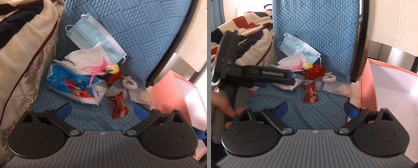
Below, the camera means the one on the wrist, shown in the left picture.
Query: What depth would a depth sensor at the camera report for pixel 64,59? Answer in a sentence.
Result: The camera is 31.5 cm from pixel 64,59.
Query: Where along the depth axis is the blue quilted seat cushion at 136,38, counting from the camera? Tell me briefly.
Result: 26.9 cm, roughly.
Query: Report the point-to-point distance between the floral cream quilt at 25,72 and the tissue pack at 72,85. Tell me briefly.
Result: Somewhere around 11.5 cm.
Query: Is the camera more than 60 cm away from the loose white tissue at 88,60?
Result: No
Query: What margin of depth does the tissue pack at 72,85 have over the floral cream quilt at 25,72? Tell me briefly.
Result: Looks like 7.3 cm.
Query: What's the depth of the red candy wrapper at 119,108 in this frame? Tell me briefly.
Result: Roughly 25.8 cm.
